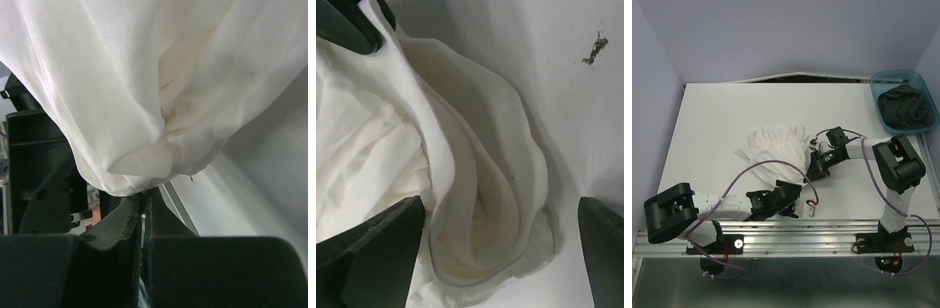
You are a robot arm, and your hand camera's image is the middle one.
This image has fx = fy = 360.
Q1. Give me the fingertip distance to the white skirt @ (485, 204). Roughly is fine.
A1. ~2 centimetres

